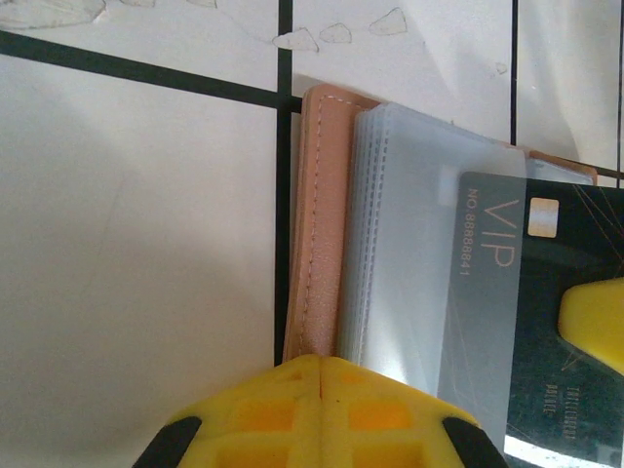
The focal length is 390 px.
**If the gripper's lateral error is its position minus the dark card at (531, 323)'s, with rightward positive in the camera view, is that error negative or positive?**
negative

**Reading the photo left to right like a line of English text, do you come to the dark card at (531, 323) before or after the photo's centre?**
after

